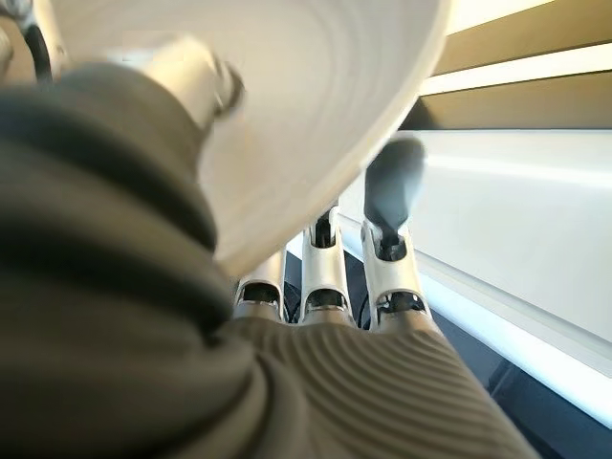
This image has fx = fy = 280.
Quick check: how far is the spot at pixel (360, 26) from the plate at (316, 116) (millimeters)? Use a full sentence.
Measured point to point, the spot at pixel (360, 26) and the plate at (316, 116) are 41 millimetres apart.
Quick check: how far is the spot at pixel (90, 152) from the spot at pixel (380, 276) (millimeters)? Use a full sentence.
Measured point to point, the spot at pixel (90, 152) and the spot at pixel (380, 276) are 86 millimetres apart.
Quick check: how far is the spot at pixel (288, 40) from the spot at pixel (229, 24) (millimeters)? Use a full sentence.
Measured point to point, the spot at pixel (288, 40) and the spot at pixel (229, 24) are 37 millimetres apart.
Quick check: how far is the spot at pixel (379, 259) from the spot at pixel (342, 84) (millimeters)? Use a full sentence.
Measured point to point, the spot at pixel (379, 259) and the spot at pixel (342, 84) are 70 millimetres apart.
